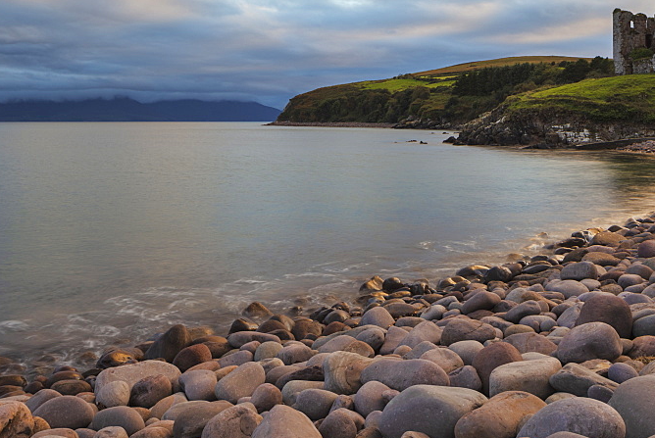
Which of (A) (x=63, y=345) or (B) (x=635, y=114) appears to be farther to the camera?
(B) (x=635, y=114)

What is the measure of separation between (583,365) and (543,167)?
32.3 m

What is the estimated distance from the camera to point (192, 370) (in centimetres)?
600

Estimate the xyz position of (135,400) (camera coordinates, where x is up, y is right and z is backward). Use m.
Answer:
(-1.78, -1.89, -5.69)

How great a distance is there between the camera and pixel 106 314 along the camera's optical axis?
9167mm

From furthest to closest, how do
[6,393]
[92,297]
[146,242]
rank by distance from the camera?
1. [146,242]
2. [92,297]
3. [6,393]

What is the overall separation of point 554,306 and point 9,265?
35.5 ft

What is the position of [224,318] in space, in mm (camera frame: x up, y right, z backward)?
(-1551, -1618, -9040)

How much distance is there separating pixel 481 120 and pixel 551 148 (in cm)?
1183

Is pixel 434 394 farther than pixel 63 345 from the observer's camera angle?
No

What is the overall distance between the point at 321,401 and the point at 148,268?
818 cm

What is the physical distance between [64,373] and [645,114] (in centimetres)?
5593

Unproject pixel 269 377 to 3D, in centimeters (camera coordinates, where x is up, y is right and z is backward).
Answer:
(-152, -57, -563)

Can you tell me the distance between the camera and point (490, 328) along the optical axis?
242 inches

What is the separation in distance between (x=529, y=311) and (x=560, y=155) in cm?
4170

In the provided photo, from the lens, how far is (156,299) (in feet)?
32.6

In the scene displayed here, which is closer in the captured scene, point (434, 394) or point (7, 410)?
point (434, 394)

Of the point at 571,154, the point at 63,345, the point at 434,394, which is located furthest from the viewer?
the point at 571,154

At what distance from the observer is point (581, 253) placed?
450 inches

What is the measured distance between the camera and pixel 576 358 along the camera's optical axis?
4896 mm

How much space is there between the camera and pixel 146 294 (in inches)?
401

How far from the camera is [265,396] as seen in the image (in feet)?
16.3

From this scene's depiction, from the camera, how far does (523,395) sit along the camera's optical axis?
396 cm
